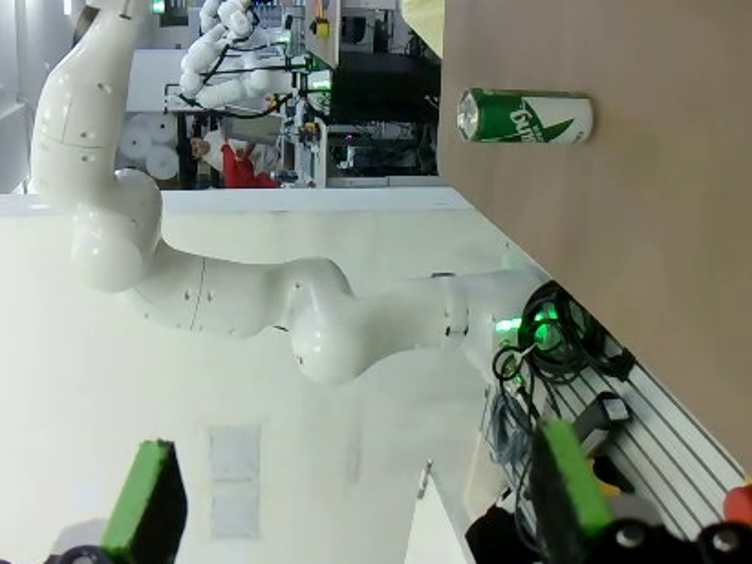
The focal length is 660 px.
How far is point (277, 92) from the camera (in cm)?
279.7
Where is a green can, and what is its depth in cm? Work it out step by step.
Location: (526, 119)
Opposite edges: (525, 144), (527, 92)
Apparent span = √((527 - 525)² + (144 - 92)²) = 52 px
Real span ≈ 4.8 cm
Depth = focal length · real span / apparent span = 660 · 4.8 / 52 = 60.9 cm
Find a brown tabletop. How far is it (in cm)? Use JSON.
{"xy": [707, 145], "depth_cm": 43.2}
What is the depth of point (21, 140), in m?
3.589
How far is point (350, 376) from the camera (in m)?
0.878
